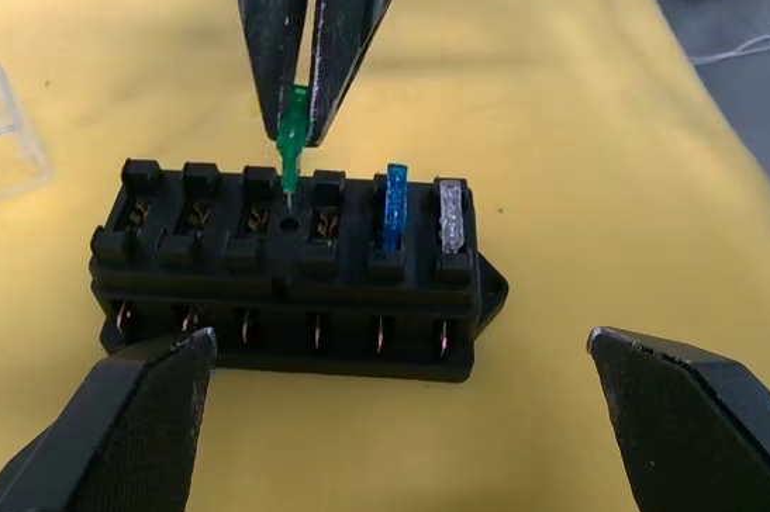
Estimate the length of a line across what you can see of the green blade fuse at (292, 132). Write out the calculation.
Actual span ≈ 1.9 cm
Opposite edges: (282, 184), (302, 86)
Span in the image = √((302 - 282)² + (184 - 86)²) = 100 px
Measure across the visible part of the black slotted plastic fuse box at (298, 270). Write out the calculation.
Actual span ≈ 9.6 cm
Opposite edges: (92, 257), (506, 284)
Span in the image = √((506 - 92)² + (284 - 257)²) = 415 px
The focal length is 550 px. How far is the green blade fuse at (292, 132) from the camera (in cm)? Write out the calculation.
Depth = focal length · actual span / span in the image = 550 · 1.9 / 100 = 10.4 cm
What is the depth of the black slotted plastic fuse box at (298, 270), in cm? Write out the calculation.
Depth = focal length · actual span / span in the image = 550 · 9.6 / 415 = 12.7 cm
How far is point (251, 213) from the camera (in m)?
0.13
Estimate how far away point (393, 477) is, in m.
0.12
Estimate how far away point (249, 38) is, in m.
0.10
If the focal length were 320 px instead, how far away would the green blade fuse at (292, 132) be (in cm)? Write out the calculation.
Depth = focal length · actual span / span in the image = 320 · 1.9 / 100 = 6.1 cm
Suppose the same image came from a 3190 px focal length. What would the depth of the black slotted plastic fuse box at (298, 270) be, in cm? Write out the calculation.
Depth = focal length · actual span / span in the image = 3190 · 9.6 / 415 = 73.8 cm
